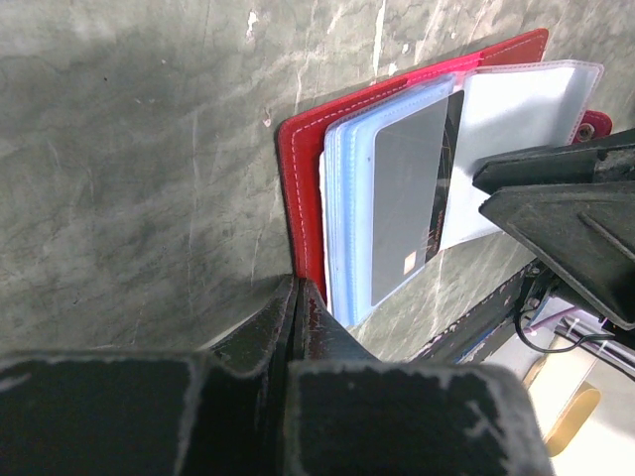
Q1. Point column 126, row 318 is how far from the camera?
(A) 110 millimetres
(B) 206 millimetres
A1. A

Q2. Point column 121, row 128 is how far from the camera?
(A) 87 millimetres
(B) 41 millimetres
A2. A

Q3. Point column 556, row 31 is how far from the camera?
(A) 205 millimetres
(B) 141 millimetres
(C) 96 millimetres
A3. A

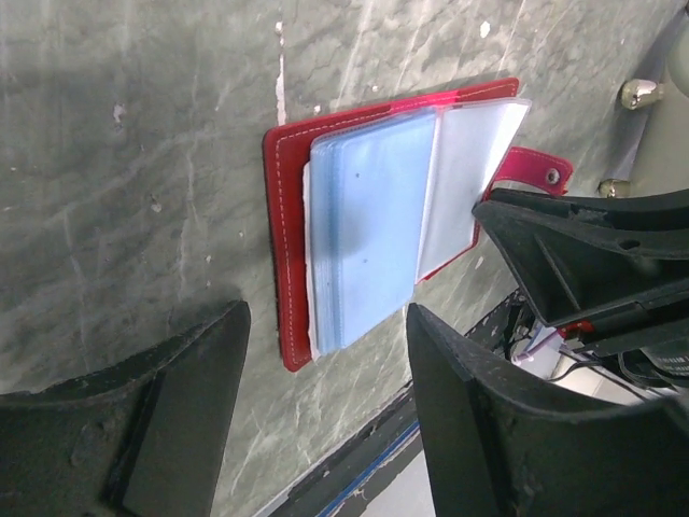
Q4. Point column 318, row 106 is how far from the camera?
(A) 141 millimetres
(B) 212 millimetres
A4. A

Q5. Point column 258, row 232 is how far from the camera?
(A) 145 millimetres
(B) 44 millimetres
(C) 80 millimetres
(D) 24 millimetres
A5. A

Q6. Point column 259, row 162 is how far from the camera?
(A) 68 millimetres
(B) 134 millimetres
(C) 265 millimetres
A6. B

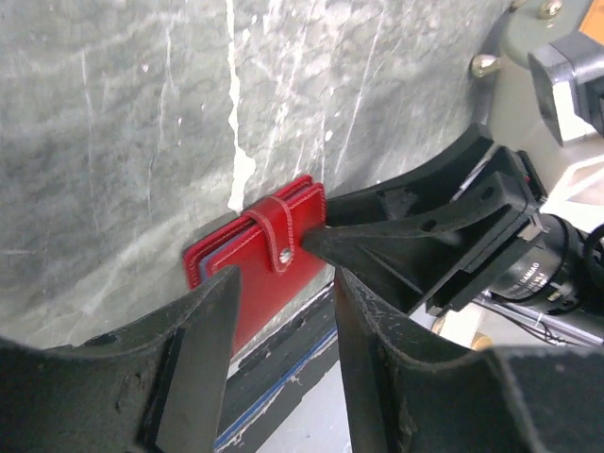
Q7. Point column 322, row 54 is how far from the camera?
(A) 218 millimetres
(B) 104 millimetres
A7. A

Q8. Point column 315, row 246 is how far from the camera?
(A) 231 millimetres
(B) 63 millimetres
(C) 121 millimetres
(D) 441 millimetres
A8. A

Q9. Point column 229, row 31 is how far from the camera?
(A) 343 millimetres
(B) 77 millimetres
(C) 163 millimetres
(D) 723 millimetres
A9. C

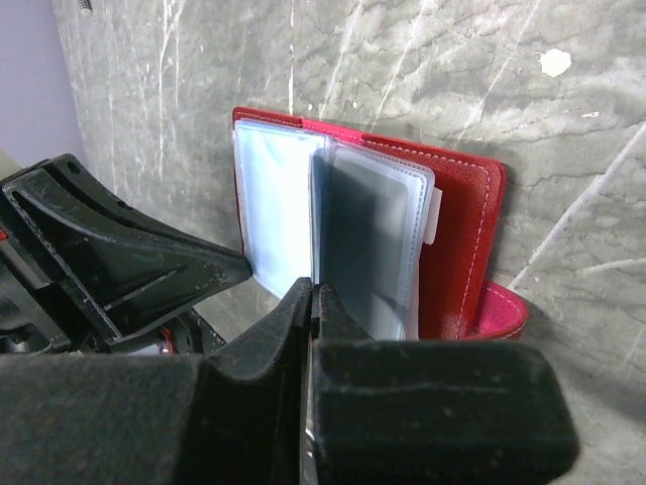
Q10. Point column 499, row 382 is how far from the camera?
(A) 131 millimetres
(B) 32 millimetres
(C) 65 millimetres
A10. B

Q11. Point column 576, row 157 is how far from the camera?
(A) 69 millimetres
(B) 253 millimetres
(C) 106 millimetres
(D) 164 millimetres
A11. C

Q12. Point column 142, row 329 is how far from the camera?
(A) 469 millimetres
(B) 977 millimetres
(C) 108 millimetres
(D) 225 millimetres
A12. D

